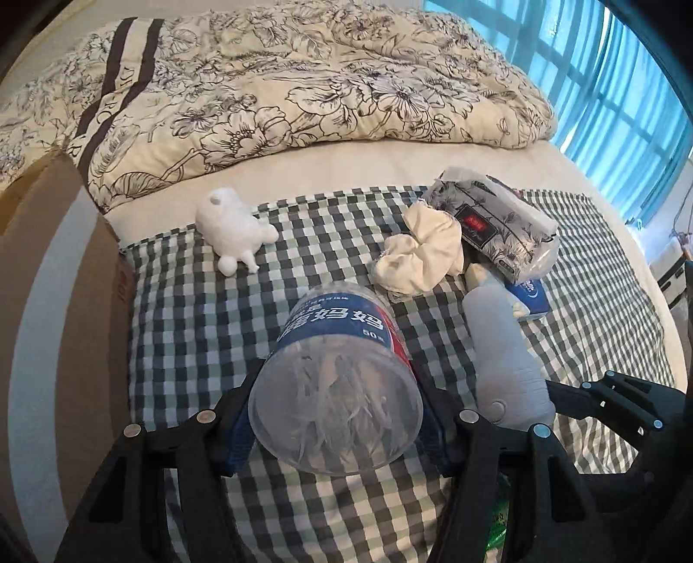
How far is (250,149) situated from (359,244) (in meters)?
0.19

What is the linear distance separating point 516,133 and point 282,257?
451 mm

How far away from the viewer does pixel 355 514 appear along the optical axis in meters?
0.12

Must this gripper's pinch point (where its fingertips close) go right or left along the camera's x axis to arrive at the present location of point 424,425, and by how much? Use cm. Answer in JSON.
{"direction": "right", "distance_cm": 3.1}

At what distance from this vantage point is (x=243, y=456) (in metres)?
0.07

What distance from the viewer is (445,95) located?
0.30 meters

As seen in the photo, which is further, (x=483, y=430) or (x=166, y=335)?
(x=166, y=335)

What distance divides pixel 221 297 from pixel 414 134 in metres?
0.33

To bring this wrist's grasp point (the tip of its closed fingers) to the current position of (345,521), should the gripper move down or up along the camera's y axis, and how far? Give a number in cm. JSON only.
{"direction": "down", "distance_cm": 10.1}

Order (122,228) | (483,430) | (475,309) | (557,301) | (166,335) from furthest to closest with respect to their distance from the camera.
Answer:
(122,228)
(557,301)
(166,335)
(475,309)
(483,430)

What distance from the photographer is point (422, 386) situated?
9.4cm

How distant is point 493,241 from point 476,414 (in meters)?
0.17

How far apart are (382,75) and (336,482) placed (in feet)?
1.59

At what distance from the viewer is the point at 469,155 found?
1.088ft

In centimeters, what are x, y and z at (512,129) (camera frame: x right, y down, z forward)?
(30.4, -28.9, 31.5)

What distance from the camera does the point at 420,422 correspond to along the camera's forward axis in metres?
0.08

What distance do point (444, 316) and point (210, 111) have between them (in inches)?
14.03

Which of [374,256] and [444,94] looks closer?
[374,256]

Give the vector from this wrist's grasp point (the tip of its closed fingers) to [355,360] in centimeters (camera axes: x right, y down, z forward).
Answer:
(0.6, -1.5, -5.0)

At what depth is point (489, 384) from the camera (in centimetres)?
12.1

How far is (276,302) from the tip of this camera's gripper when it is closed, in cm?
8.5

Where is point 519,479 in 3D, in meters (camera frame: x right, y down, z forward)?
(0.055, 0.055, 0.051)

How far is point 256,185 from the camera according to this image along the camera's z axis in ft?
0.89

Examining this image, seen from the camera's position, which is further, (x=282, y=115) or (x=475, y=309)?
(x=282, y=115)

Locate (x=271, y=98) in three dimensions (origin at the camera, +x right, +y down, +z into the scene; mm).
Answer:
(-79, -243, 254)

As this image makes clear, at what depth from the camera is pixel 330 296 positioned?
0.414 feet

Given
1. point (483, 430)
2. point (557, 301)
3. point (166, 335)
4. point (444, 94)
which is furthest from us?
point (444, 94)
